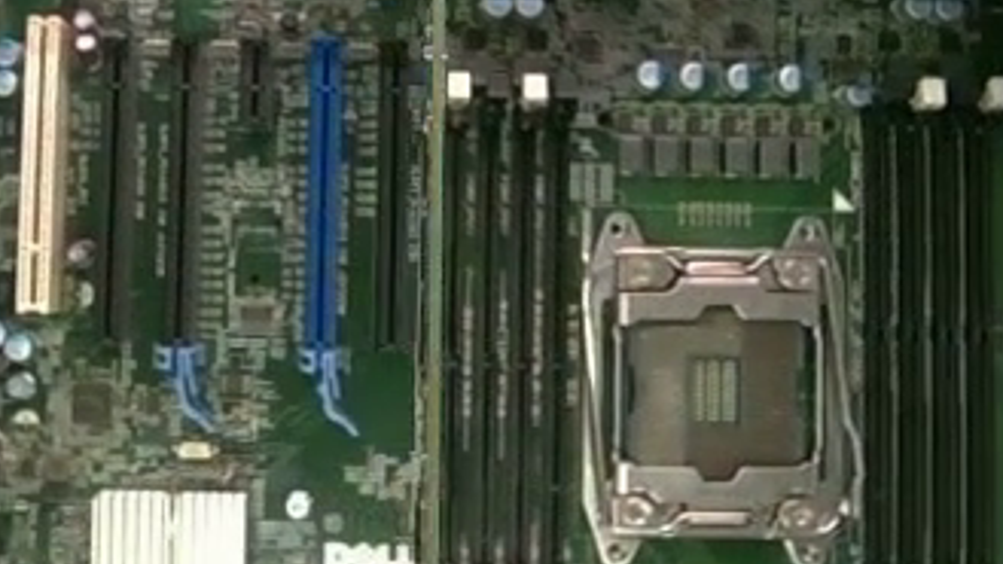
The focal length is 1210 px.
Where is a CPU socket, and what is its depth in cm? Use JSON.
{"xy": [721, 400], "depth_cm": 34.9}
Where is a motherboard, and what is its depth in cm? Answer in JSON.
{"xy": [464, 236], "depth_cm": 35.4}
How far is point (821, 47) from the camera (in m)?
0.36
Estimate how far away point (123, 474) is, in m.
0.35
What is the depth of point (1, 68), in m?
0.36
